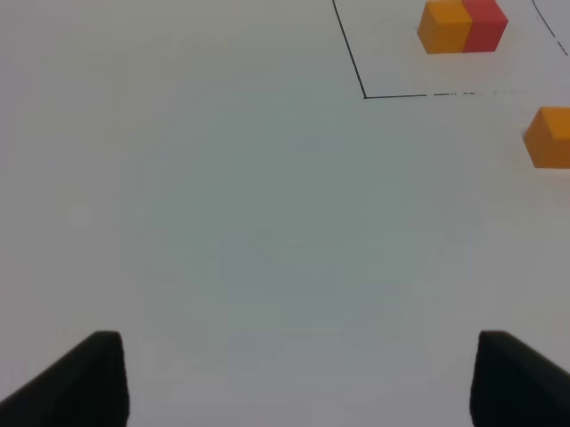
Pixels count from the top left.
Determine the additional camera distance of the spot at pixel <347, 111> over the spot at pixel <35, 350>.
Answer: 173mm
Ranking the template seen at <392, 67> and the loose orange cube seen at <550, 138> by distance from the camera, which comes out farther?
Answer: The template
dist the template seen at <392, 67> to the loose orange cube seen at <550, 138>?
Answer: 174mm
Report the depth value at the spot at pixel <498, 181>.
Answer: 459mm
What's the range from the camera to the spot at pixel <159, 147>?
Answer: 455mm
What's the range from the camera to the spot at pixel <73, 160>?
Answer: 438mm
